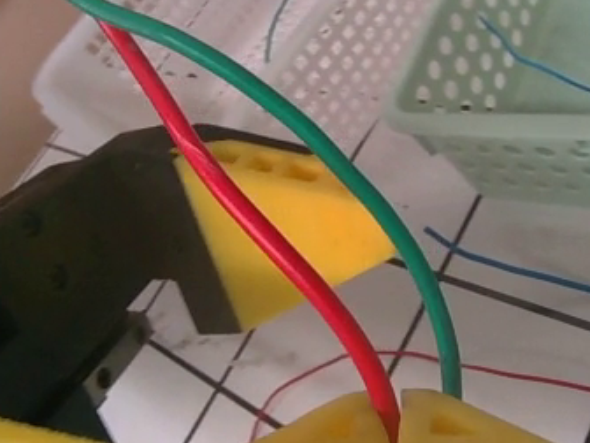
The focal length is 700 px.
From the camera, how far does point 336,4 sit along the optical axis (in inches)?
13.28

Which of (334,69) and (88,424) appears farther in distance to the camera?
(334,69)

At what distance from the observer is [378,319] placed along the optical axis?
13.83 inches

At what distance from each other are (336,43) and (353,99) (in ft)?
0.139

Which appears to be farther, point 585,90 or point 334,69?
point 334,69

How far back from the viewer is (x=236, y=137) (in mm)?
206

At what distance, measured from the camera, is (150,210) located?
205 millimetres

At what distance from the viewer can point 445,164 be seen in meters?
0.376

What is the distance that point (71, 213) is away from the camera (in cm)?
18.5

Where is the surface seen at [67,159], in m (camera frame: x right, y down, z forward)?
(-0.208, -0.059, 0.669)

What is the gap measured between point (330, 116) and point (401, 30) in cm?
6.5

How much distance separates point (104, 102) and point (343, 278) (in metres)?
0.378

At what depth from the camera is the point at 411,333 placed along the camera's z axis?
0.334 m

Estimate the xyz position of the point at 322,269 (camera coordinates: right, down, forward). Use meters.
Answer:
(0.008, 0.013, 0.191)

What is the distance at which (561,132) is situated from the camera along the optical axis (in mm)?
236

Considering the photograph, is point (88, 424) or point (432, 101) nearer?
point (88, 424)

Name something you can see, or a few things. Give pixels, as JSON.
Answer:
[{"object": "green cable", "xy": [346, 160]}, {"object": "red cable", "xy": [223, 178]}]

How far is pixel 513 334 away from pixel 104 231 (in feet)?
0.611
